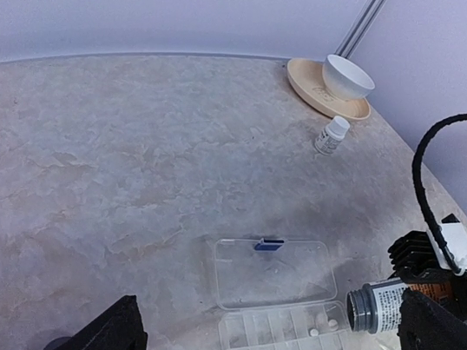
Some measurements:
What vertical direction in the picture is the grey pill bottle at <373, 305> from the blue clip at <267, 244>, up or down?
down

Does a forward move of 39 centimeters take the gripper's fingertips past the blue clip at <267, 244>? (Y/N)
Y

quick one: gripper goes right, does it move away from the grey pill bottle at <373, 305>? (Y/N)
N

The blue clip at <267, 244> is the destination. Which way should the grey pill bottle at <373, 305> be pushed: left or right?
left

